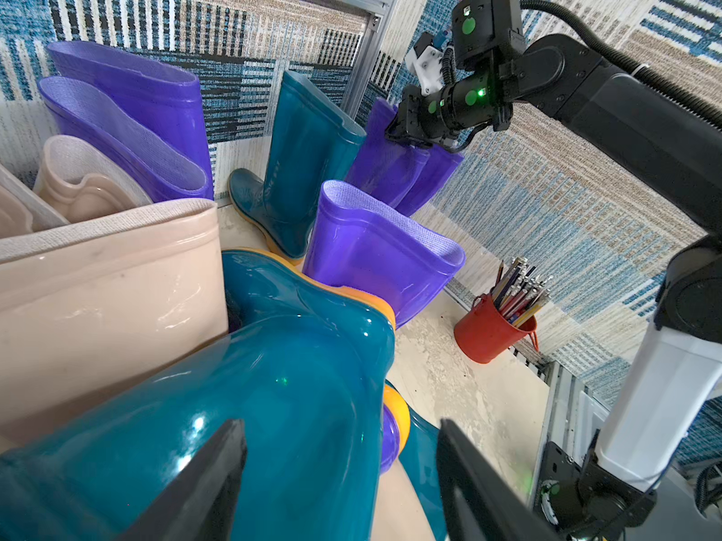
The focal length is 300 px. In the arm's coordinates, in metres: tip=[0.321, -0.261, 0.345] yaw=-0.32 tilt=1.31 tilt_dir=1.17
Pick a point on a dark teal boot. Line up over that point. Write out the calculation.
Dark teal boot: at (292, 375)
Going straight down, the gripper lands at: (292, 494)
Offset right in the picture ≈ -0.005 m
Offset up in the picture ≈ 0.064 m
Picture right, in the arm's axes = (cos(yaw), sin(yaw)) = (cos(-0.32), sin(-0.32)) = (0.949, -0.315)
Picture up, in the arm's axes = (-sin(yaw), cos(yaw)) = (0.315, 0.949)
Move = offset right × picture right + offset up × picture up = -0.005 × (0.949, -0.315) + 0.064 × (0.315, 0.949) = (0.015, 0.062) m
New position = tip + move = (0.321, -0.261) + (0.015, 0.062) = (0.336, -0.199) m
Length of the move = √(0.015² + 0.062²) = 0.064 m
Lined up before the move (within 0.02 m)? 0.064 ≥ 0.02, so no
